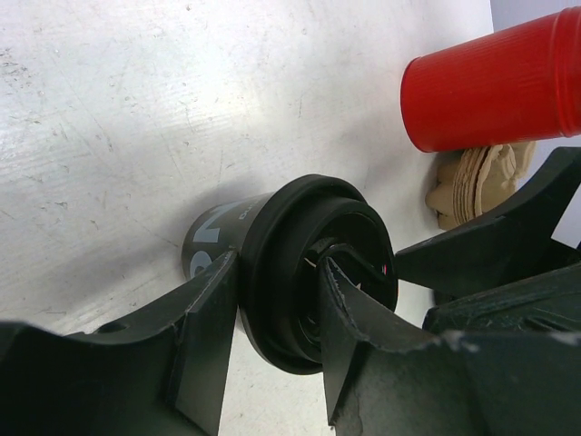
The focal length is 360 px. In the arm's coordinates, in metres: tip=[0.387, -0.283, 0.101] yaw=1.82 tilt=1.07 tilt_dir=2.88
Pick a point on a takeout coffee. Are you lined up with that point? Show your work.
Takeout coffee: pixel (211, 238)
Where the gripper would land if lowered vertically: (276, 263)
Error right in the picture ≈ -0.003 m
Error up in the picture ≈ 0.008 m
Picture right, in the arm's axes = (cos(yaw), sin(yaw)) = (cos(1.82), sin(1.82)) = (-0.247, 0.969)
Picture up, in the arm's axes = (-sin(yaw), cos(yaw)) = (-0.969, -0.247)
Move = error right * picture right + error up * picture up = -0.003 * (-0.247, 0.969) + 0.008 * (-0.969, -0.247) = (-0.007, -0.005) m
Goal = tip + move = (0.387, -0.283) + (-0.007, -0.005) = (0.380, -0.288) m
Distance to move = sqrt((-0.007)^2 + (-0.005)^2) = 0.009 m
Lined up (within 0.02 m)? 0.009 < 0.02, so yes
